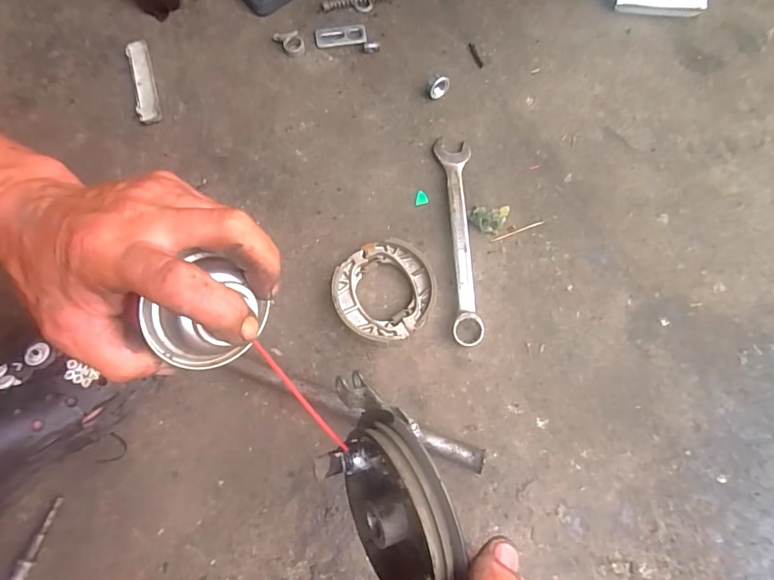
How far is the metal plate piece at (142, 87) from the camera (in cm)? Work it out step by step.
Edges: (134, 41), (151, 124)
Physical span across the line of sight ≈ 9.9 cm
Span in pixels = √((151 - 134)² + (124 - 41)²) = 85 px
Focal length ≈ 470 px
Distance = focal length · physical span / span in pixels = 470 · 9.9 / 85 = 54.7 cm
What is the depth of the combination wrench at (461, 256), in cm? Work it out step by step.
Edges: (452, 151), (466, 347)
Physical span across the line of sight ≈ 20.6 cm
Span in pixels = √((466 - 452)² + (347 - 151)²) = 196 px
Distance = focal length · physical span / span in pixels = 470 · 20.6 / 196 = 49.4 cm
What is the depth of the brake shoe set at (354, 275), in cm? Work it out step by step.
Edges: (330, 289), (437, 289)
Physical span across the line of sight ≈ 10.6 cm
Span in pixels = 437 - 330 = 107 px
Distance = focal length · physical span / span in pixels = 470 · 10.6 / 107 = 46.6 cm
